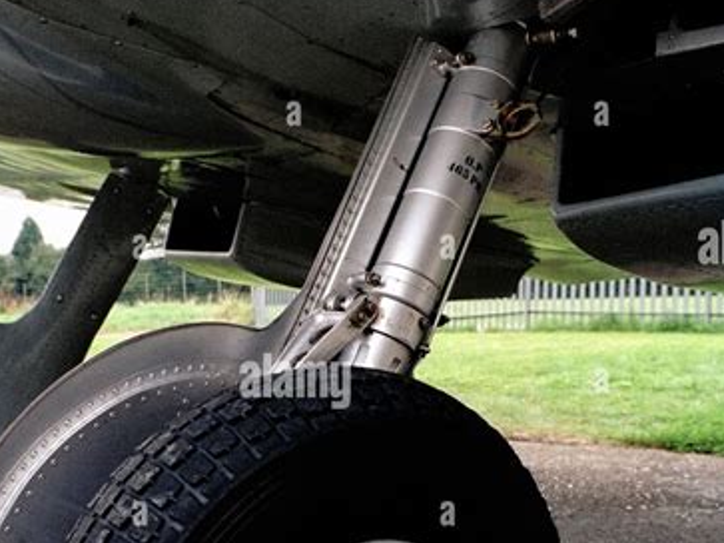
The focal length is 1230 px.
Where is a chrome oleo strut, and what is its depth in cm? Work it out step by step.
Location: (409, 206)
Edges: (330, 362), (497, 30)
Size in pixels = sqrt((497 - 330)^2 + (362 - 30)^2) = 372 px
Actual size ≈ 45.3 cm
Distance from the camera = focal length * actual size / size in pixels = 1230 * 45.3 / 372 = 149.8 cm
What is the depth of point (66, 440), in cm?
172.4
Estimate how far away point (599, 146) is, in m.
1.872
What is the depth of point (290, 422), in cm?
133.0
